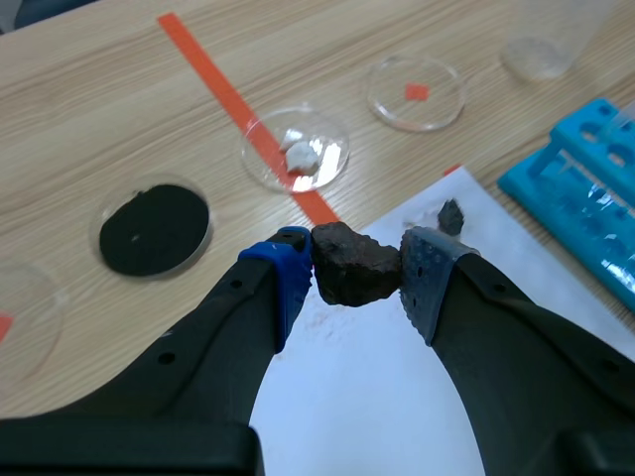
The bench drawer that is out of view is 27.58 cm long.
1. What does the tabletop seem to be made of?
It seems to be made of light-coloured wood or a wood-look material.
2. How far into the scene is the black-powder dish at (154, 228), counting from the camera?
Around 29.5 centimeters
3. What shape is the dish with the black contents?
The dish is round.
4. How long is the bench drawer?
27.58 cm
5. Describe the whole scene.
A gripper is holding a dark brown, rock-like lump above a table with a white sheet on it. Several clear dishes sit around it, one with black contents and one with a whitish lump. There is also a strip of orange-red tape on the table and a blue rack at the right.
